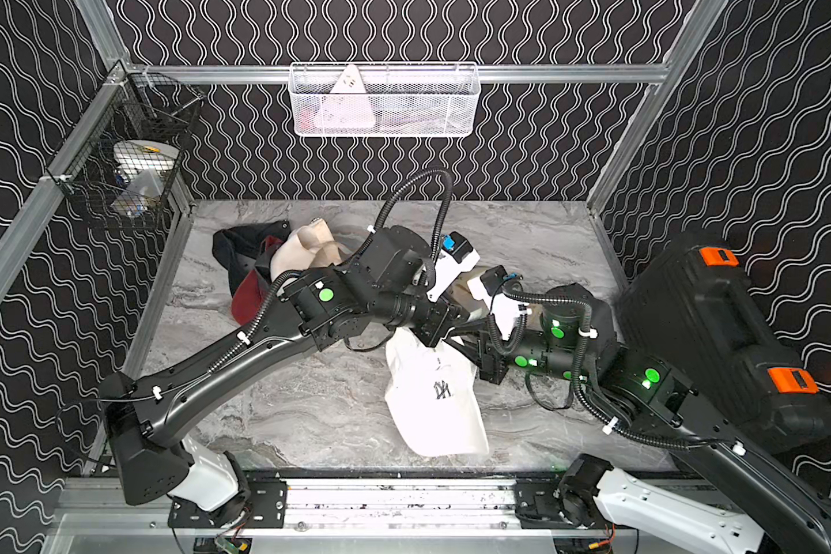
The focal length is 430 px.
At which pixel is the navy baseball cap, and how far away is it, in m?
(242, 245), 0.996 m
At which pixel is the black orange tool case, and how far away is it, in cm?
(686, 291), 78.2 cm
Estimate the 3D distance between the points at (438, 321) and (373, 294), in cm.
11.7
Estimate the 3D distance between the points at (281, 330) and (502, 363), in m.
0.309
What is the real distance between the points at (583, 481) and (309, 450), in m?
0.473
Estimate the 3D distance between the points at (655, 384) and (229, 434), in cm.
72.2
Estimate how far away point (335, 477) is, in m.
0.800
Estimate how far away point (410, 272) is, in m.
0.498
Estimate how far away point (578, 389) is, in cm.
49.8
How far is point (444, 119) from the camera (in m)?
0.909
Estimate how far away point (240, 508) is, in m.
0.665
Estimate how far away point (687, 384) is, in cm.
46.9
